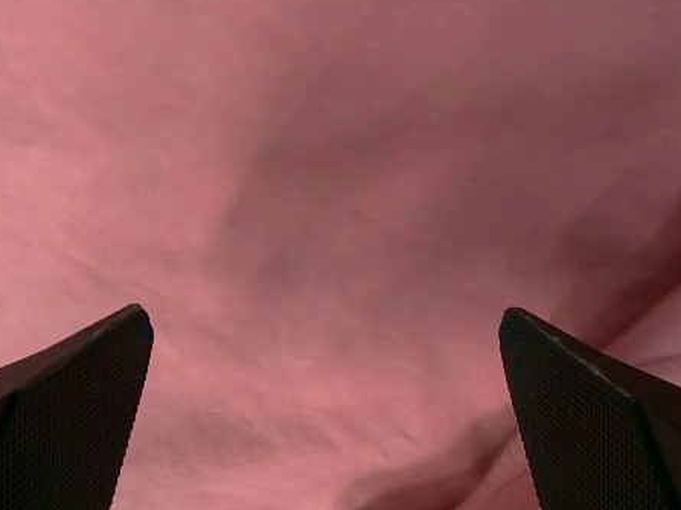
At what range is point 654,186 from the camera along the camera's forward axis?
0.485ft

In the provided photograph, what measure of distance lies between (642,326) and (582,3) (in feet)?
0.263

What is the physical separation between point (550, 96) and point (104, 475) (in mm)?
130

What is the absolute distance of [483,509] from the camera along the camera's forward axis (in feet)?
0.606

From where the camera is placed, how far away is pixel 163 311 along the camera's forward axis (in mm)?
187

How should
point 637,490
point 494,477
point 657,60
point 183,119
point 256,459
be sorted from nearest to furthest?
point 637,490 → point 657,60 → point 183,119 → point 494,477 → point 256,459

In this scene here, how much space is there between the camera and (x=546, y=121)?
0.478ft

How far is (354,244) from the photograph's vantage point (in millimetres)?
168

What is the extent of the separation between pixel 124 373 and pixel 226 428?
0.080 m

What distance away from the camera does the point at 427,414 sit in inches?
7.40

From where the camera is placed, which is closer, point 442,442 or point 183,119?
point 183,119

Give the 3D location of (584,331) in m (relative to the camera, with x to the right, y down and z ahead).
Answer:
(0.068, 0.021, 0.168)

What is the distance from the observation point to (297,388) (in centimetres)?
19.2

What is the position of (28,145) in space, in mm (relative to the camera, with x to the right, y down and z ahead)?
(-91, -32, 171)

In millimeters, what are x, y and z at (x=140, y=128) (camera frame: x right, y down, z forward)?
(-55, -35, 163)

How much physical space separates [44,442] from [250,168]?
90mm

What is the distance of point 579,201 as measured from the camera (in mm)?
153

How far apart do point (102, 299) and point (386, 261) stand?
3.63 inches

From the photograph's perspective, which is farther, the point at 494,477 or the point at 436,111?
the point at 494,477

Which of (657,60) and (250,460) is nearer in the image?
(657,60)

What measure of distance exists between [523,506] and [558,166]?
0.099 m

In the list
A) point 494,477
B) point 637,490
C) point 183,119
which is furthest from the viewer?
point 494,477

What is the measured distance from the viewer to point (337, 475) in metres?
0.205
